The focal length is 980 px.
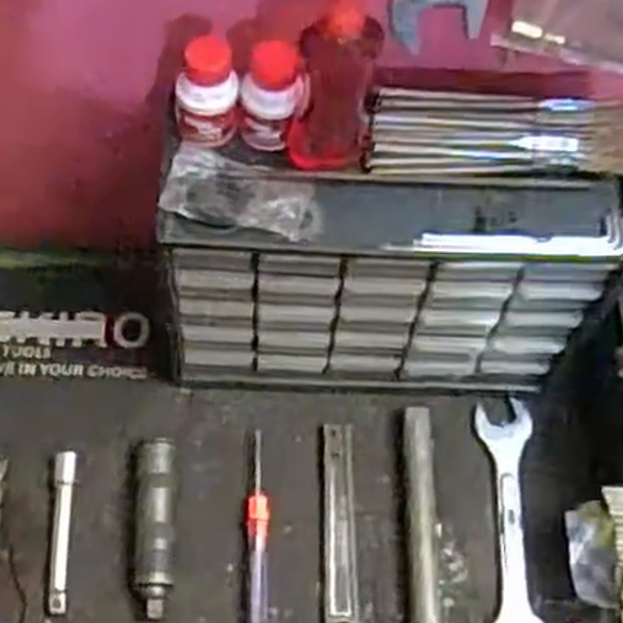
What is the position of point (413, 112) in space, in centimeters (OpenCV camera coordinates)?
(6.2, -12.4, 64.1)

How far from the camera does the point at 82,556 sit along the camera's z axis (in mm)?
711

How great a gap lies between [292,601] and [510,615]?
0.16 metres

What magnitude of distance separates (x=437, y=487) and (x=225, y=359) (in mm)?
189

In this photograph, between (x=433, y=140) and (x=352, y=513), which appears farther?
(x=352, y=513)

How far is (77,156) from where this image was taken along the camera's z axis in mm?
862

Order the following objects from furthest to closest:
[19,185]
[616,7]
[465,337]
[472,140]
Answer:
[19,185]
[465,337]
[472,140]
[616,7]

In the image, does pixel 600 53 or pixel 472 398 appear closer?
pixel 600 53

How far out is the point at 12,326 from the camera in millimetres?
790

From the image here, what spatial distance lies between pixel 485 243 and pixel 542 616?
0.927 feet

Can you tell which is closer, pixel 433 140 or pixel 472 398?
pixel 433 140

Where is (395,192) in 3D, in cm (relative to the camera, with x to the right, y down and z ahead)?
(5.2, -7.5, 64.2)

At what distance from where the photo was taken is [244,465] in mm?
747

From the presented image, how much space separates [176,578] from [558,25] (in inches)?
17.55

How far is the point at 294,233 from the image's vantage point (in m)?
0.61

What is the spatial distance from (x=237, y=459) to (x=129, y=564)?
0.377 ft

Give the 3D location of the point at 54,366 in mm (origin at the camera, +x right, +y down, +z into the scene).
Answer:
(-210, 45, 780)

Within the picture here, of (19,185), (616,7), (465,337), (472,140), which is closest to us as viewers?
(616,7)

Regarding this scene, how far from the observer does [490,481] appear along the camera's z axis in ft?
2.50

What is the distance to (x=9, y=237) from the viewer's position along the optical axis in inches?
35.73

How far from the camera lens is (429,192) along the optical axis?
642 millimetres

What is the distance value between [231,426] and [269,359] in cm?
6.0

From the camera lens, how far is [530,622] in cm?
71.5
